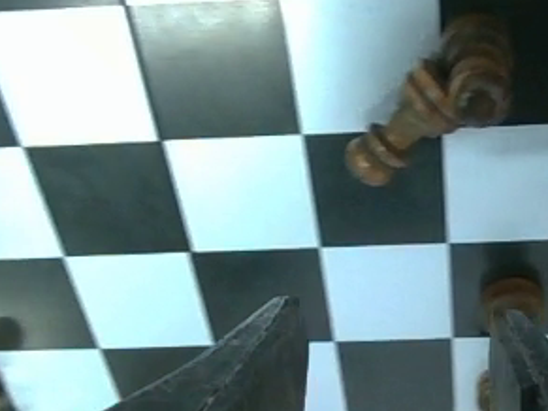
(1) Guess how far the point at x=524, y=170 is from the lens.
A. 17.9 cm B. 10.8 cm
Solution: A. 17.9 cm
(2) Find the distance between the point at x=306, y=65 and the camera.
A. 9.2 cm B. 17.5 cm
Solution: B. 17.5 cm
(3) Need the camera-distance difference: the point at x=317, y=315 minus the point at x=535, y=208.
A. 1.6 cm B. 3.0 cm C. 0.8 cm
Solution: B. 3.0 cm
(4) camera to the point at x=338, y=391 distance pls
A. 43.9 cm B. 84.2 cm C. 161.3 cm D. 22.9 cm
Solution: D. 22.9 cm
